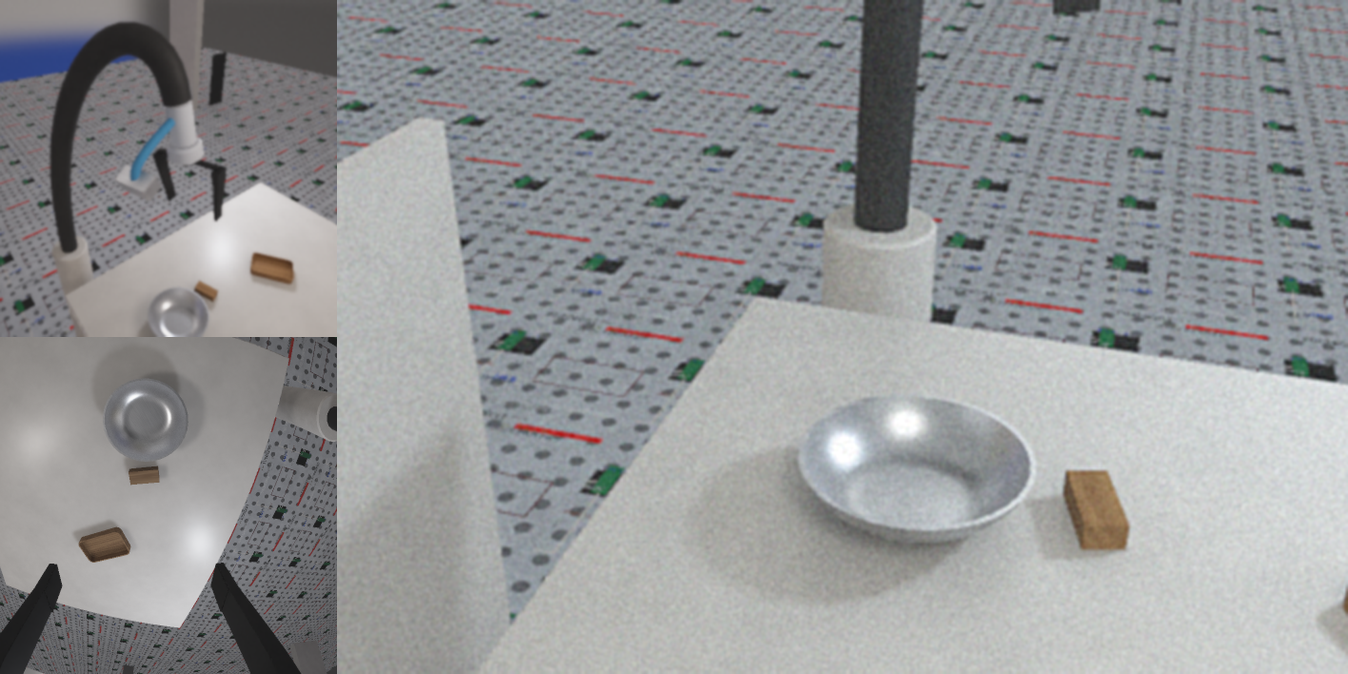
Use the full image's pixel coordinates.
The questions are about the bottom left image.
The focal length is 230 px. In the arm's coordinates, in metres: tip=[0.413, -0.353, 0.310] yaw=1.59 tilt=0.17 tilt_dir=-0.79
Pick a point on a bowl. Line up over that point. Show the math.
Bowl: at (145, 420)
Spot straight below the gripper: (155, 453)
Error right in the image ~ -0.018 m
Error up in the image ~ 0.050 m
Image right, in the arm's axes = (cos(yaw), sin(yaw)) = (cos(1.59), sin(1.59)) = (-0.019, 1.000)
Image up, in the arm's axes = (-sin(yaw), cos(yaw)) = (-1.000, -0.019)
Move = error right * image right + error up * image up = -0.018 * (-0.019, 1.000) + 0.050 * (-1.000, -0.019) = (-0.050, -0.019) m
New position = tip + move = (0.413, -0.353) + (-0.050, -0.019) = (0.363, -0.372) m
Distance to move = sqrt((-0.050)**2 + (-0.019)**2) = 0.053 m
Lined up already (within 0.02 m)? 0.053 >= 0.02, so no
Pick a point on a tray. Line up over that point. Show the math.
Tray: at (105, 544)
Spot straight below the gripper: (155, 453)
Error right in the image ~ -0.102 m
Error up in the image ~ -0.213 m
Image right, in the arm's axes = (cos(yaw), sin(yaw)) = (cos(1.59), sin(1.59)) = (-0.019, 1.000)
Image up, in the arm's axes = (-sin(yaw), cos(yaw)) = (-1.000, -0.019)
Move = error right * image right + error up * image up = -0.102 * (-0.019, 1.000) + (-0.213) * (-1.000, -0.019) = (0.215, -0.098) m
New position = tip + move = (0.413, -0.353) + (0.215, -0.098) = (0.628, -0.451) m
Distance to move = sqrt(0.215**2 + (-0.098)**2) = 0.236 m
Lined up already (within 0.02 m)? 0.236 >= 0.02, so no
